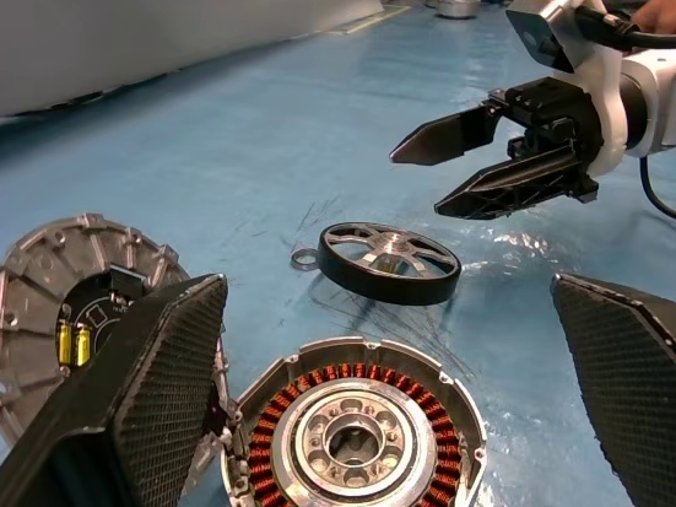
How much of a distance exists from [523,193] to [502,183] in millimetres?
17

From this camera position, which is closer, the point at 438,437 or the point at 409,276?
the point at 438,437

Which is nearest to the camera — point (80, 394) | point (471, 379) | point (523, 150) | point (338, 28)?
point (80, 394)

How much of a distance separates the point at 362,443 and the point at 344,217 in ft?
0.640

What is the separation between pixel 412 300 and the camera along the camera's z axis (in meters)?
0.239

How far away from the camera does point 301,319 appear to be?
26.1cm

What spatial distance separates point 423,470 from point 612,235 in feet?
0.813

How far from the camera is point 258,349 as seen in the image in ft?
0.799

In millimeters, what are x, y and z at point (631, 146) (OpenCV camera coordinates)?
(170, -62, 274)

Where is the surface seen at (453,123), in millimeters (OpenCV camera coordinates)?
(71, -80, 295)

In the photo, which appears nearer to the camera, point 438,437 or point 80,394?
point 80,394

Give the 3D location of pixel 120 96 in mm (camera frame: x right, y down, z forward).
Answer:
(-271, -197, 607)

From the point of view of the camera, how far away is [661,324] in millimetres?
69

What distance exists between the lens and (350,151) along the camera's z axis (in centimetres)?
45.1

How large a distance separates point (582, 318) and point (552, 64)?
21.2 cm

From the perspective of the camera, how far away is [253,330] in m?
0.255

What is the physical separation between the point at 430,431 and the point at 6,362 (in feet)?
0.441

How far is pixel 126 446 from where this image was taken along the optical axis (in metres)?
0.062

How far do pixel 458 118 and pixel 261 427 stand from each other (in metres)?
0.212

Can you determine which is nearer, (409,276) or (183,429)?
(183,429)

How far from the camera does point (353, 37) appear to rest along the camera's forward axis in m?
0.888

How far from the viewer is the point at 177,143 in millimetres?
474

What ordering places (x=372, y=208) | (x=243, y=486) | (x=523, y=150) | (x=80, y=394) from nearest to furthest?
(x=80, y=394) → (x=243, y=486) → (x=523, y=150) → (x=372, y=208)
